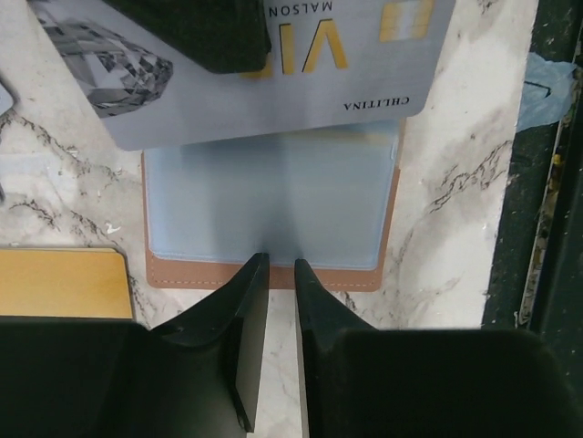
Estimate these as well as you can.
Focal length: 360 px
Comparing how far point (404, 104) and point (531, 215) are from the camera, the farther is point (531, 215).
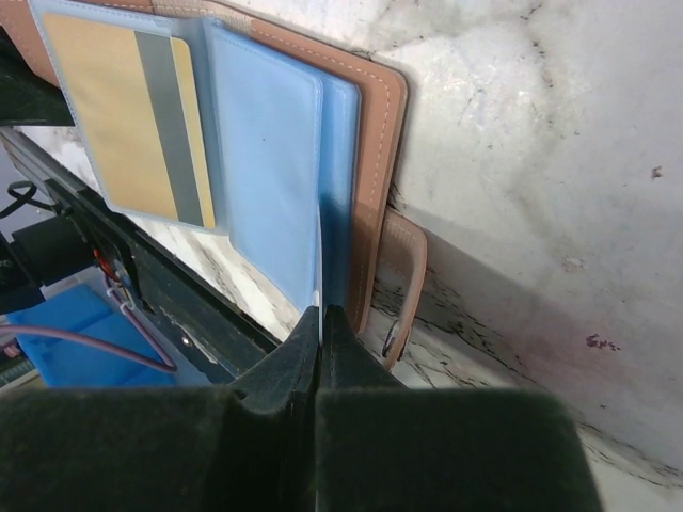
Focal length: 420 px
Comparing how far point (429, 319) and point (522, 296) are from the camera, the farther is point (429, 319).
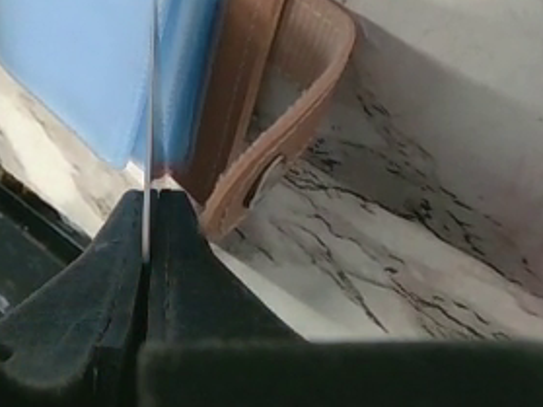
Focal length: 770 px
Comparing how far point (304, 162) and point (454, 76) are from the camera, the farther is point (304, 162).
